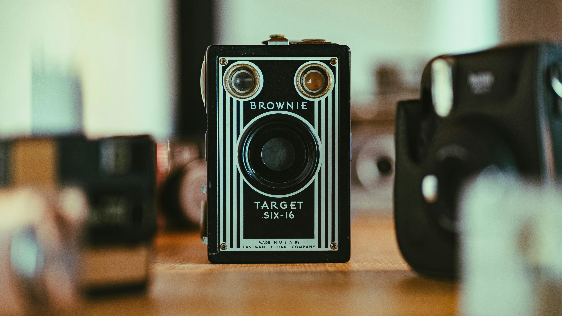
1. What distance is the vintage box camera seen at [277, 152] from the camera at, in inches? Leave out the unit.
16.2
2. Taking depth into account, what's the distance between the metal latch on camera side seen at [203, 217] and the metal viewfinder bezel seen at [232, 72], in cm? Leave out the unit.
9.3
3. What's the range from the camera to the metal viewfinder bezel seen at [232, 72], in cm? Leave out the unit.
40.8
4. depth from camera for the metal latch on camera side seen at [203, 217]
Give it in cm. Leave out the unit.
42.0
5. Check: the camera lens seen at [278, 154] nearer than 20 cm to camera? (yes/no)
No
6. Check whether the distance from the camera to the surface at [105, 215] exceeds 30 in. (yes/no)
No
